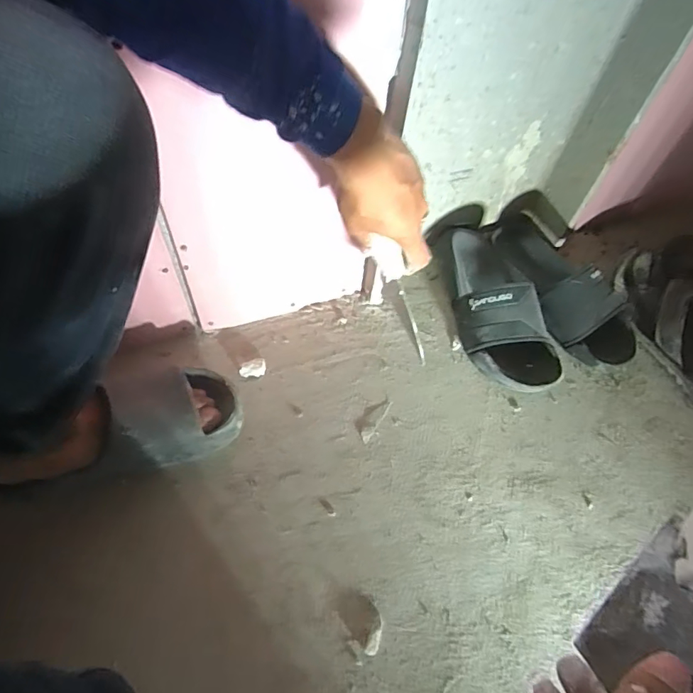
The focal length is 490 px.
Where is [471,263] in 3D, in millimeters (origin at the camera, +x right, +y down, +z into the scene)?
(187, -123, 730)

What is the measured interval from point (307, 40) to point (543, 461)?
0.518 metres

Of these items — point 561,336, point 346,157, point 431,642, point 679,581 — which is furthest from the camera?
point 561,336

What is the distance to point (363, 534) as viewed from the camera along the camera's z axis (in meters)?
0.540

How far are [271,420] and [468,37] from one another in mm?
470

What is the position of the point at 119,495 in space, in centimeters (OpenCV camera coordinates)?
(-25.1, 16.4, 54.1)

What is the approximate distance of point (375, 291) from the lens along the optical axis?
0.693 m

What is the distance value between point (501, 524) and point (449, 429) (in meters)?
0.123

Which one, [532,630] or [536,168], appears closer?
[532,630]

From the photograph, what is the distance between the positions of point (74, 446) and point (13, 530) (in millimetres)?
115

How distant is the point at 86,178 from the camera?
192 millimetres

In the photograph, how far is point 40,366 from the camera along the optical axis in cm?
26.8

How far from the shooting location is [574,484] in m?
0.586

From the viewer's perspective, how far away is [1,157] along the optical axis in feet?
0.552

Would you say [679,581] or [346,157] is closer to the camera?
[679,581]

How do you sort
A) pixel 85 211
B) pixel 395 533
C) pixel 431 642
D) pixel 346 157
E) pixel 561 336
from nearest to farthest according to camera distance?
1. pixel 85 211
2. pixel 346 157
3. pixel 431 642
4. pixel 395 533
5. pixel 561 336

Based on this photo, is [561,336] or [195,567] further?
[561,336]

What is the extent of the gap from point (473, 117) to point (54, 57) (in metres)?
0.513

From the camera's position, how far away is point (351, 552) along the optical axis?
530 mm

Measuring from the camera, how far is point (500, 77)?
552mm

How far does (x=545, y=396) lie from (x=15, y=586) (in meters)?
0.629

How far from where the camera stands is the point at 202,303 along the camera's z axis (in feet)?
2.013

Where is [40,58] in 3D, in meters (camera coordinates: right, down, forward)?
(-0.107, -0.101, 0.172)
